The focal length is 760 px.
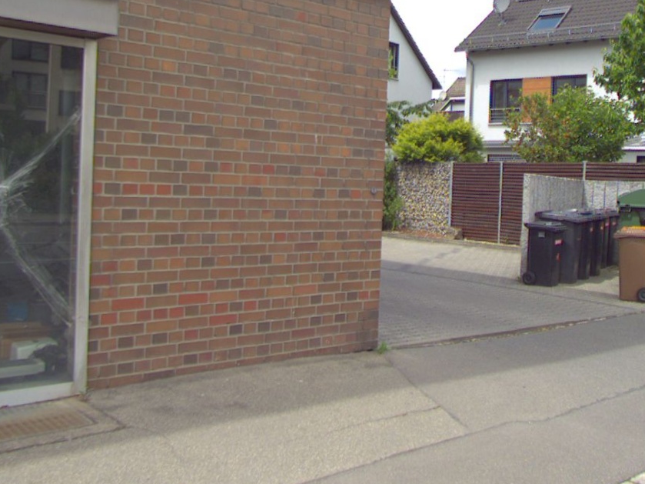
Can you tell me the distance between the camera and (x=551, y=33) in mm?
27948

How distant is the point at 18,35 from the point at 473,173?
1465 cm

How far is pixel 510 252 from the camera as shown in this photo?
51.7ft

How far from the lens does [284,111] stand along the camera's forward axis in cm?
584

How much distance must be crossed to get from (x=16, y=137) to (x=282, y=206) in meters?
2.04

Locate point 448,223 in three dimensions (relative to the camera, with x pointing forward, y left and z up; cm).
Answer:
(1880, -310, 44)

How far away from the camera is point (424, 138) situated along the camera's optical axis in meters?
19.5

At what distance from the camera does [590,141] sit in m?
21.4

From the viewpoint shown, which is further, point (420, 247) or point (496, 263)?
point (420, 247)

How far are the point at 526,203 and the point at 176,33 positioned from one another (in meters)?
7.65

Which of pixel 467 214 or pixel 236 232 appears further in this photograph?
pixel 467 214

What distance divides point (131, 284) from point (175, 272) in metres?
0.34

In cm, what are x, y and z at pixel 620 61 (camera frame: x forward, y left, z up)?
(1524, -604, 353)

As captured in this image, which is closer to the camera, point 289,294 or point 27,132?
point 27,132

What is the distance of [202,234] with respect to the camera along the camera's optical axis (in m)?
5.49

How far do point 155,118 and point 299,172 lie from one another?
4.19ft

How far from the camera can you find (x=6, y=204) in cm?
456

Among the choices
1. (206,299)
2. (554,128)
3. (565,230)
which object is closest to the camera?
(206,299)

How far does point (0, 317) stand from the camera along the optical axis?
745 cm

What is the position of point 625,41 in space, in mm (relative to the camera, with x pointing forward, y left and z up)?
(15591, -6287, 4008)

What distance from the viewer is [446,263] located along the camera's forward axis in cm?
1345

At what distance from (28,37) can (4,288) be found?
17.3ft

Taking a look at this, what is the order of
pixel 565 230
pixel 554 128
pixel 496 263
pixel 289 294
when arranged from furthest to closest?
1. pixel 554 128
2. pixel 496 263
3. pixel 565 230
4. pixel 289 294
